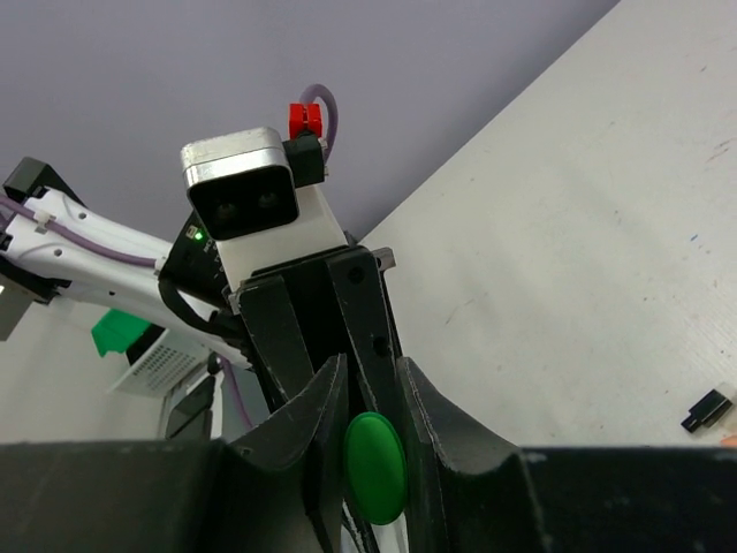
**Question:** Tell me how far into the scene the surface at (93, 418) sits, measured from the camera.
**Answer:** ~94.9 cm

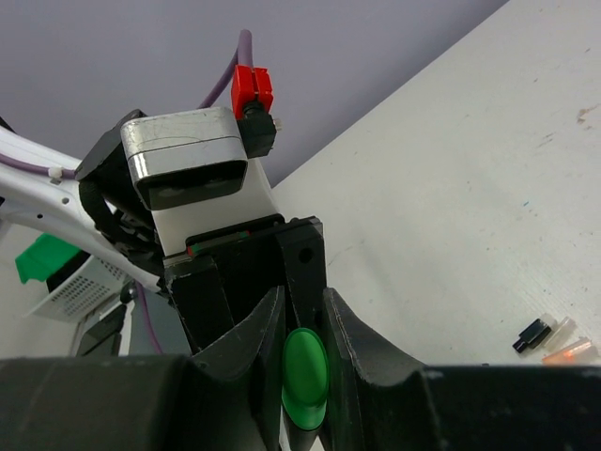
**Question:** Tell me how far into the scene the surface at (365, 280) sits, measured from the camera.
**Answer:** ~47.2 cm

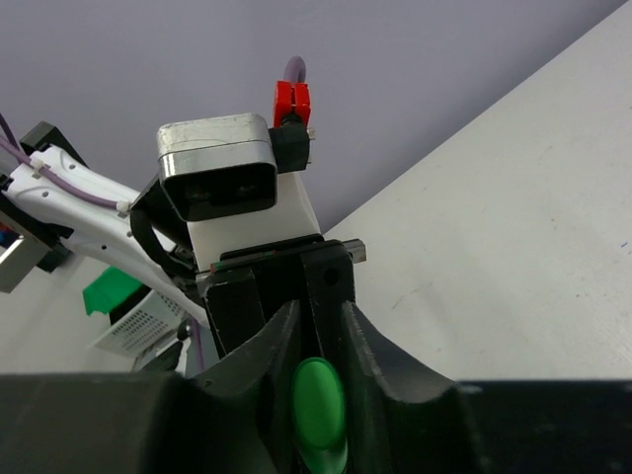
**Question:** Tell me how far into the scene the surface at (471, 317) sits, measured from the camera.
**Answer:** ~42.3 cm

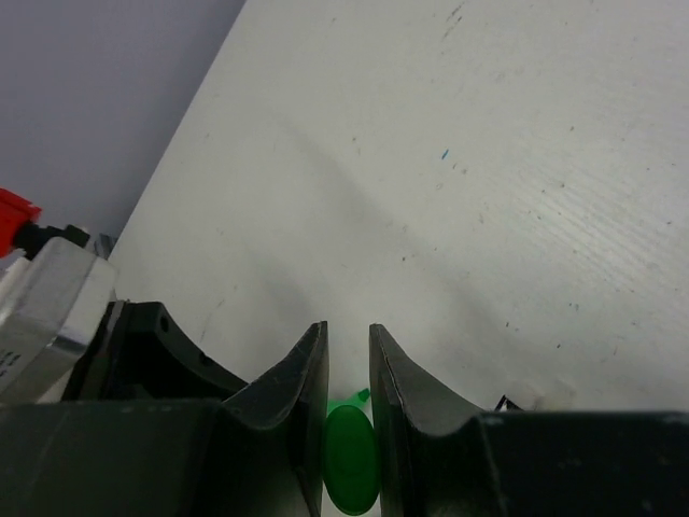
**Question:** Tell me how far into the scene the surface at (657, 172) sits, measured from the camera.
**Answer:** ~17.1 cm

